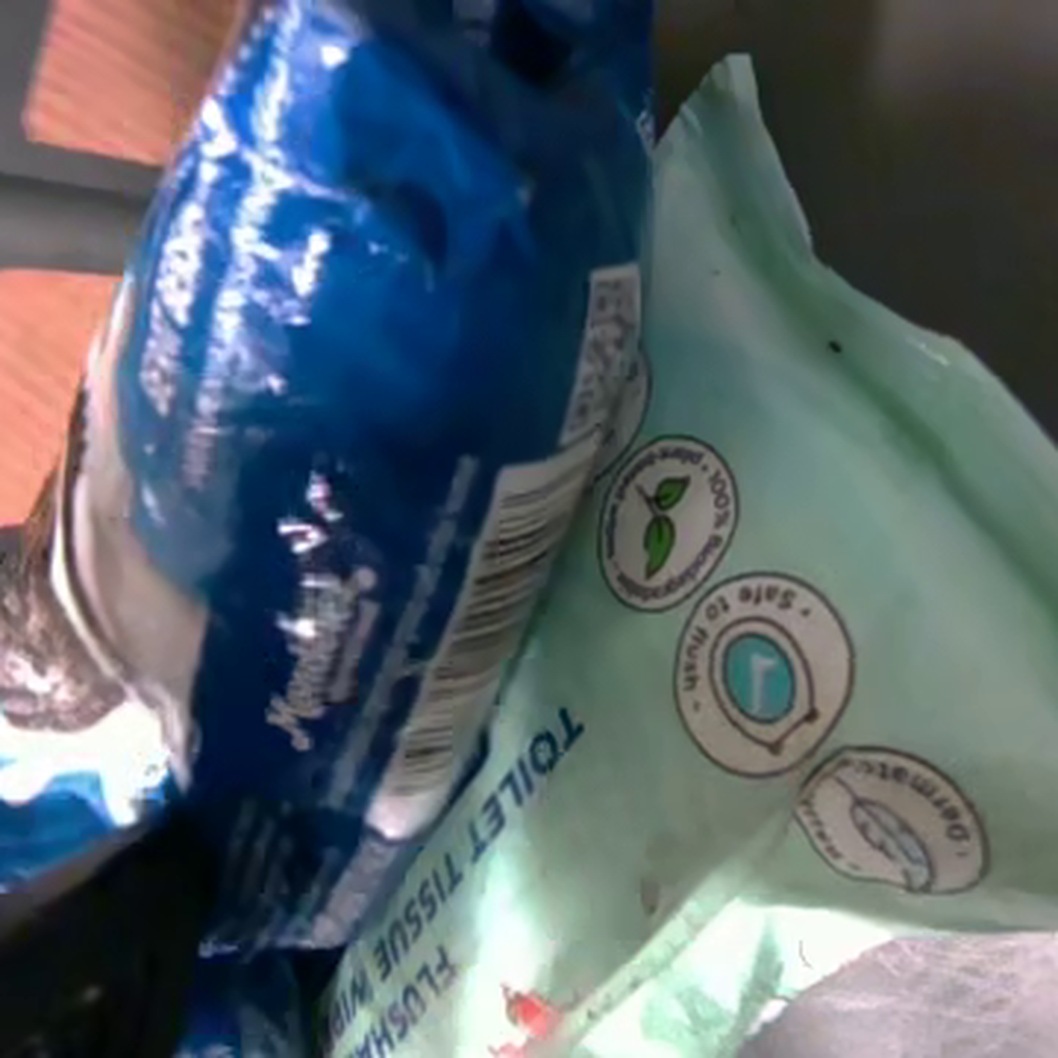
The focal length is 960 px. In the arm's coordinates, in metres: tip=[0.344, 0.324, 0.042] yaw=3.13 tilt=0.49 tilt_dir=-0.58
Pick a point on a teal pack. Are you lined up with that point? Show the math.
Teal pack: at (886, 718)
Spot straight below the gripper: (637, 867)
Error right in the picture ≈ 0.025 m
Error up in the picture ≈ 0.026 m
Picture right, in the arm's axes = (cos(yaw), sin(yaw)) = (cos(3.13), sin(3.13)) = (-1.000, 0.012)
Picture up, in the arm's axes = (-sin(yaw), cos(yaw)) = (-0.012, -1.000)
Move = error right × picture right + error up × picture up = 0.025 × (-1.000, 0.012) + 0.026 × (-0.012, -1.000) = (-0.025, -0.026) m
Goal = tip + move = (0.344, 0.324) + (-0.025, -0.026) = (0.319, 0.298) m
Distance to move = √((-0.025)² + (-0.026)²) = 0.036 m
Lined up (within 0.02 m)? 0.036 ≥ 0.02, so no
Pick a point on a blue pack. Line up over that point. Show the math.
Blue pack: at (271, 583)
Spot straight below the gripper: (637, 867)
Error right in the picture ≈ -0.014 m
Error up in the picture ≈ 0.035 m
Picture right, in the arm's axes = (cos(yaw), sin(yaw)) = (cos(3.13), sin(3.13)) = (-1.000, 0.012)
Picture up, in the arm's axes = (-sin(yaw), cos(yaw)) = (-0.012, -1.000)
Move = error right × picture right + error up × picture up = -0.014 × (-1.000, 0.012) + 0.035 × (-0.012, -1.000) = (0.014, -0.035) m
Goal = tip + move = (0.344, 0.324) + (0.014, -0.035) = (0.358, 0.289) m
Distance to move = √(0.014² + (-0.035)²) = 0.038 m
Already lined up (within 0.02 m)? 0.038 ≥ 0.02, so no
